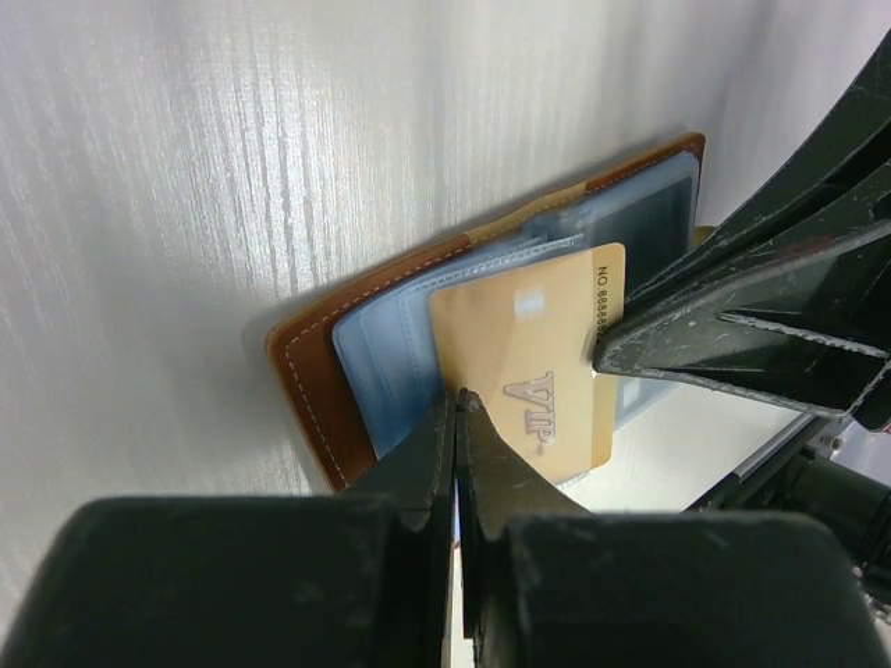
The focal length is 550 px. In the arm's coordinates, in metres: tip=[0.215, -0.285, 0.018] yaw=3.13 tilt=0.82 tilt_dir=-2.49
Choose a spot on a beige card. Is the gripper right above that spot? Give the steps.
Beige card: at (515, 333)
Spot straight below the gripper: (438, 394)
Gap right in the picture ≈ 0.017 m
Gap up in the picture ≈ 0.018 m
Picture right, in the arm's axes = (cos(yaw), sin(yaw)) = (cos(3.13), sin(3.13)) = (-1.000, 0.012)
Picture up, in the arm's axes = (-sin(yaw), cos(yaw)) = (-0.012, -1.000)
Move = gap right · picture right + gap up · picture up = 0.017 · (-1.000, 0.012) + 0.018 · (-0.012, -1.000) = (-0.017, -0.018) m
Target = tip + move = (0.215, -0.285) + (-0.017, -0.018) = (0.198, -0.303) m
Length of the move = √((-0.017)² + (-0.018)²) = 0.025 m
Lined up (within 0.02 m)? 0.025 ≥ 0.02, so no
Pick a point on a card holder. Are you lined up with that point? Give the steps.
Card holder: at (301, 351)
Spot straight below the gripper: (438, 394)
Gap right in the picture ≈ -0.040 m
Gap up in the picture ≈ 0.027 m
Picture right, in the arm's axes = (cos(yaw), sin(yaw)) = (cos(3.13), sin(3.13)) = (-1.000, 0.012)
Picture up, in the arm's axes = (-sin(yaw), cos(yaw)) = (-0.012, -1.000)
Move = gap right · picture right + gap up · picture up = -0.040 · (-1.000, 0.012) + 0.027 · (-0.012, -1.000) = (0.040, -0.027) m
Target = tip + move = (0.215, -0.285) + (0.040, -0.027) = (0.255, -0.312) m
Length of the move = √(0.040² + (-0.027)²) = 0.048 m
Lined up (within 0.02 m)? 0.048 ≥ 0.02, so no
